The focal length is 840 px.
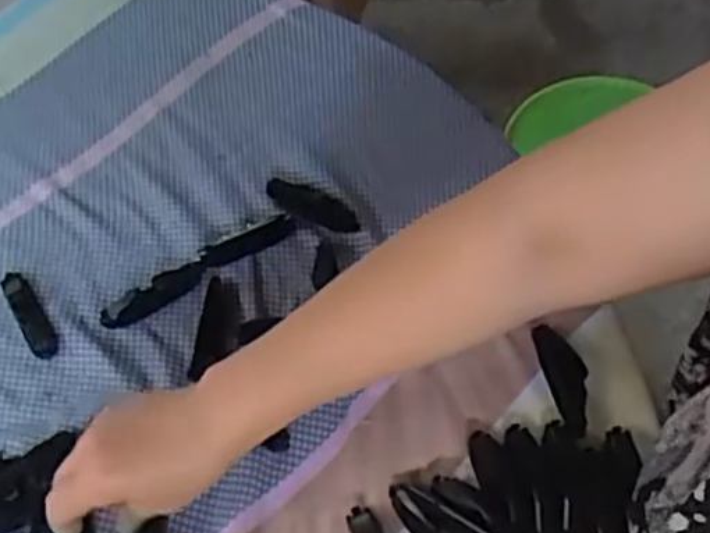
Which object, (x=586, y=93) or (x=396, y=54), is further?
(x=586, y=93)

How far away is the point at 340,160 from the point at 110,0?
336 millimetres

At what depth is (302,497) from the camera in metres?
0.526

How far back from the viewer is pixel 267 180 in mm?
669

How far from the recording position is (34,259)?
64.4cm

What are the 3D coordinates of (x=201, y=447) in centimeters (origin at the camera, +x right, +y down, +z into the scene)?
(-8.5, 10.0, 45.9)

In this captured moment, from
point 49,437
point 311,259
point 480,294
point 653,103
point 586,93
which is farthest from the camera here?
point 586,93

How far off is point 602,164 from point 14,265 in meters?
0.464

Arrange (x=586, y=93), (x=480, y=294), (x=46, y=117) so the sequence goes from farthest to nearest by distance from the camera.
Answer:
(x=586, y=93) → (x=46, y=117) → (x=480, y=294)

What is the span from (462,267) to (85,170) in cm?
41.3

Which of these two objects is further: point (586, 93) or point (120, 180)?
point (586, 93)

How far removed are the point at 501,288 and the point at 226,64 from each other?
44.6 centimetres

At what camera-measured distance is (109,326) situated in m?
0.607

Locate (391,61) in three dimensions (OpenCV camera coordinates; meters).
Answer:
(0.032, -0.177, 0.737)

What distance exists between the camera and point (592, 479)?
535 millimetres

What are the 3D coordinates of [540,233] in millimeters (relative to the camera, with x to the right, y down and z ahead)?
(83, -15, 381)

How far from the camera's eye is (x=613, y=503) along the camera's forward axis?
525mm

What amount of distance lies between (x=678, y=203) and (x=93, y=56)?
0.583 meters

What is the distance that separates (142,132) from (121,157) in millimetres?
31

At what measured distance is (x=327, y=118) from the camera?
0.703 metres

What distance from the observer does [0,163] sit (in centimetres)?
68.9

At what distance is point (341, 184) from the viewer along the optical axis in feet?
2.223

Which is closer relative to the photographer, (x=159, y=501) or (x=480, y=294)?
(x=480, y=294)
